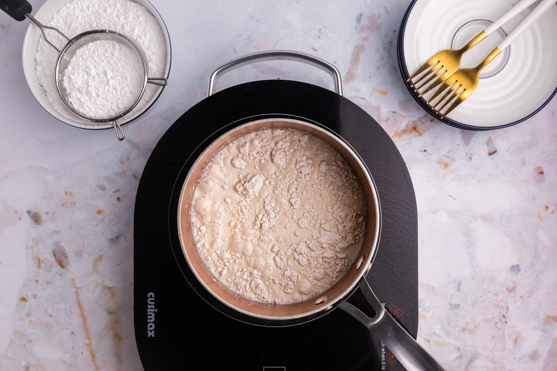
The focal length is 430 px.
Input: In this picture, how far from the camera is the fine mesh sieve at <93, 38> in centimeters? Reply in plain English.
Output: Its depth is about 39.4cm.
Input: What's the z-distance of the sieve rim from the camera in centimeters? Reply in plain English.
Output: 38.7cm or so.
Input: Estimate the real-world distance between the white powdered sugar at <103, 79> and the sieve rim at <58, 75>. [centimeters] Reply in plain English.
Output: It's about 4.0cm.
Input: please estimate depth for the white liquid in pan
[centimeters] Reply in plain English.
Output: Depth: 35.9cm.
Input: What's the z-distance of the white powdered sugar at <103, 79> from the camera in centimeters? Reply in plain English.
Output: Roughly 38.9cm.
